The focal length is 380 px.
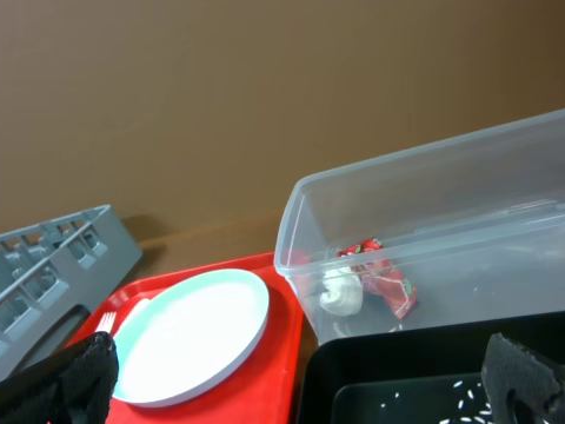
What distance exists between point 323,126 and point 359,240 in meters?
0.202

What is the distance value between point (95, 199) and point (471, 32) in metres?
0.656

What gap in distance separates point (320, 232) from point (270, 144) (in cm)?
21.2

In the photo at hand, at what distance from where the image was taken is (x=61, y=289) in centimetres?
51.0

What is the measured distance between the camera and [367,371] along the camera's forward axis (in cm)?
28.6

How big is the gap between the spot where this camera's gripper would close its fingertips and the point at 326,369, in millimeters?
209

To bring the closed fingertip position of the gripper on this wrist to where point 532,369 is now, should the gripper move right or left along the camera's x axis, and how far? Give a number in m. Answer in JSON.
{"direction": "right", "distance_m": 0.046}

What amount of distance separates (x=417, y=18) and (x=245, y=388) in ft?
1.569

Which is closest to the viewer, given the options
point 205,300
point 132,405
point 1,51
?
point 132,405

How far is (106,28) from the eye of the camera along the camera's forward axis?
0.556 m

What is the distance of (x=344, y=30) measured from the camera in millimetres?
505

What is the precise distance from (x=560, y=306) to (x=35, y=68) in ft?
2.400

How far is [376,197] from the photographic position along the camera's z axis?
1.393ft

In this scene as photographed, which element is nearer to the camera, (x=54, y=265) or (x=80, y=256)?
(x=54, y=265)

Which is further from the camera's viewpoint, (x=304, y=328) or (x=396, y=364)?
(x=304, y=328)

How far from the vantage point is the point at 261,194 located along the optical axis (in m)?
0.641

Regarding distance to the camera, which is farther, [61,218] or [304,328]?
[61,218]

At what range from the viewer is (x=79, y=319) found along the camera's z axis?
520 millimetres

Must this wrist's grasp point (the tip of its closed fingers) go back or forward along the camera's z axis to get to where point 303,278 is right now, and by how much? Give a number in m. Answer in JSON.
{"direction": "forward", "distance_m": 0.192}

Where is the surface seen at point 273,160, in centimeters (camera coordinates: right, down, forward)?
(-1.3, -8.1, 60.9)

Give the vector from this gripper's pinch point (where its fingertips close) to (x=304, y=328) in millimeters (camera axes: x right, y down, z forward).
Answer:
(17, 77, 273)

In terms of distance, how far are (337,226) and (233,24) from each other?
1.031 ft

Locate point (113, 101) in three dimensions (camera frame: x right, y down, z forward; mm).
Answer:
(-263, -172, 607)

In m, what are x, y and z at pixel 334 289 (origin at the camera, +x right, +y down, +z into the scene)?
(0.040, 0.058, 0.288)

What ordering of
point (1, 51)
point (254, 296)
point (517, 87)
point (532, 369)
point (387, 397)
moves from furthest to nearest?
point (1, 51) → point (517, 87) → point (254, 296) → point (387, 397) → point (532, 369)

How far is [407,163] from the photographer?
1.315 feet

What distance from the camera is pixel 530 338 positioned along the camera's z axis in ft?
0.805
